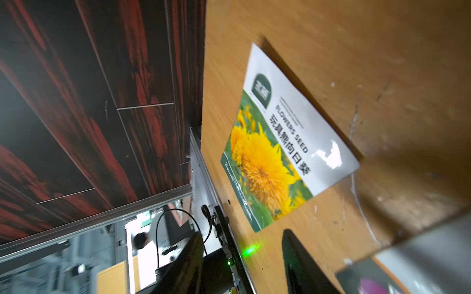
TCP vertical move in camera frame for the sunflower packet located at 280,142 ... Up
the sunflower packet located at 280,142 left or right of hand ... Right
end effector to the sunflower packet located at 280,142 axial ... 6.0 cm
